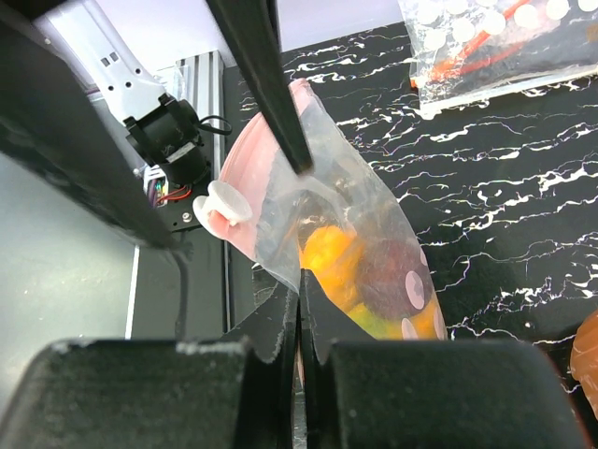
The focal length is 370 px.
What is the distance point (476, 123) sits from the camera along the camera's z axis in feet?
1.70

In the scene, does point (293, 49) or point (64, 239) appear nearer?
point (64, 239)

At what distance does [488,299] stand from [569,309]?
7.8cm

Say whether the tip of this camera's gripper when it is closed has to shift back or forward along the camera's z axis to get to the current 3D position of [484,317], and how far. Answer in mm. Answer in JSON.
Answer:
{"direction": "forward", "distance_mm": 239}

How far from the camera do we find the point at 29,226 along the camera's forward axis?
1.906 ft

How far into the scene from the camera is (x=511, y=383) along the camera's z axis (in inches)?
1.25

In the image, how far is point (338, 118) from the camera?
57.2 centimetres

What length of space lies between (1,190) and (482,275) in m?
0.78

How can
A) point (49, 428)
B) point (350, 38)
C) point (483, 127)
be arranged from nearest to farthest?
point (49, 428) < point (483, 127) < point (350, 38)

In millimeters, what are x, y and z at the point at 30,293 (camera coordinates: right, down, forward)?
(-389, 92, 516)

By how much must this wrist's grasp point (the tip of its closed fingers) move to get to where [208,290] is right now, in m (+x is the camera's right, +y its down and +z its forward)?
(-0.117, 0.059, 0.315)

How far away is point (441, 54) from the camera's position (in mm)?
523

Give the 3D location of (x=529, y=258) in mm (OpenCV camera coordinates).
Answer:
(257, 34, 411)

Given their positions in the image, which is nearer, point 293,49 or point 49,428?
point 49,428

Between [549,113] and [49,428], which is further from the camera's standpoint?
[549,113]

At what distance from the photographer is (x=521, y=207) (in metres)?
0.44

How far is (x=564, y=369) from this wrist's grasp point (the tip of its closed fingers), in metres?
0.35

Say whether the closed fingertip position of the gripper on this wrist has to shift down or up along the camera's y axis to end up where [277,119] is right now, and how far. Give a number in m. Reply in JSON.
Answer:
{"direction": "up", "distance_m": 0.050}

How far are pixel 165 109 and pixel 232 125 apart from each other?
0.19m

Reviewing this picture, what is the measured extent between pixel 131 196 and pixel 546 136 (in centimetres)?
55.1

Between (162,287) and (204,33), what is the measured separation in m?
0.50

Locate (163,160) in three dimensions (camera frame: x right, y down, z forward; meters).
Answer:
(-0.177, -0.086, 0.464)

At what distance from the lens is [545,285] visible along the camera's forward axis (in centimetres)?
39.3

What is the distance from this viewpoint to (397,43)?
0.64 meters

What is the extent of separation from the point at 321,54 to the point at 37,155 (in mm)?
659

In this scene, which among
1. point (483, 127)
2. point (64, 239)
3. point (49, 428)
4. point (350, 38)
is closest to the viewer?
point (49, 428)

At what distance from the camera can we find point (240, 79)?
67.0 centimetres
